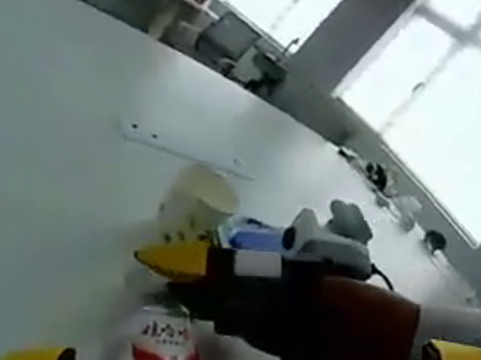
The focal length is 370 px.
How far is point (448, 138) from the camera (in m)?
2.37
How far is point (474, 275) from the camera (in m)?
2.05
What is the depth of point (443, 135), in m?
2.40
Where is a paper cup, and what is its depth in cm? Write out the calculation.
Position in the image: (200, 200)
Opposite edges: (172, 188), (214, 230)
Span in the image = sqrt((214 - 172)**2 + (230 - 188)**2) = 59 px
Real span ~ 5.4 cm
Depth = focal length * real span / span in the image = 370 * 5.4 / 59 = 33.9 cm
